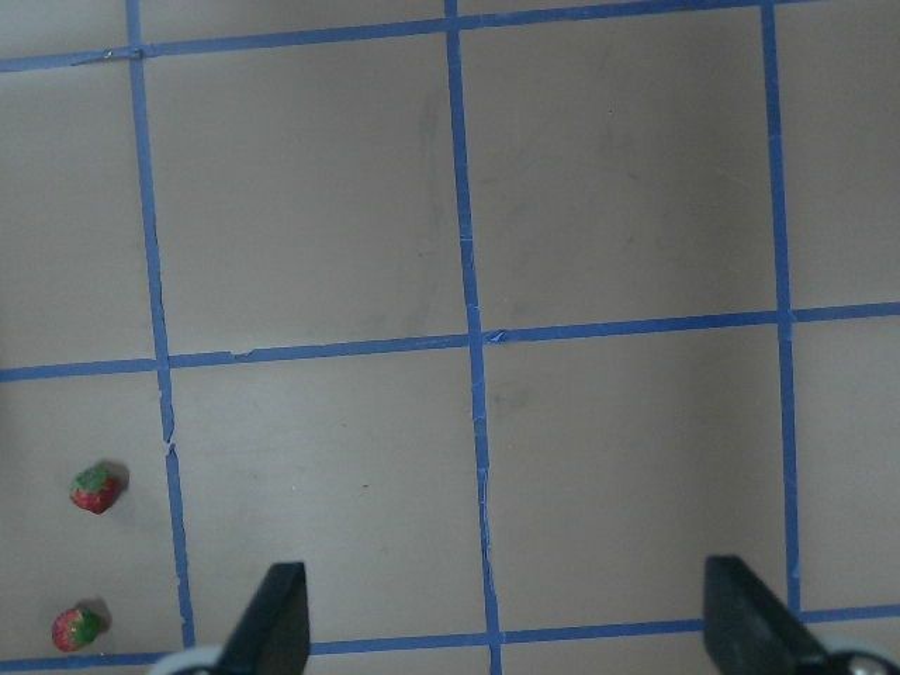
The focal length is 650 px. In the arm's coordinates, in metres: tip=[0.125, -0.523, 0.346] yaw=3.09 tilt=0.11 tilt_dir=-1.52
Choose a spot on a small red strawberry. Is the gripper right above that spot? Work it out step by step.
Small red strawberry: pixel (92, 491)
Going straight down, the gripper lands at: (478, 416)
Offset right in the picture ≈ -0.295 m
Offset up in the picture ≈ -0.050 m
Picture right, in the arm's axes = (cos(yaw), sin(yaw)) = (cos(3.09), sin(3.09)) = (-0.999, 0.052)
Picture up, in the arm's axes = (-sin(yaw), cos(yaw)) = (-0.052, -0.999)
Move = offset right × picture right + offset up × picture up = -0.295 × (-0.999, 0.052) + (-0.050) × (-0.052, -0.999) = (0.297, 0.035) m
Goal = tip + move = (0.125, -0.523) + (0.297, 0.035) = (0.422, -0.488) m
Length of the move = √(0.297² + 0.035²) = 0.299 m
Lined up (within 0.02 m)? 0.299 ≥ 0.02, so no
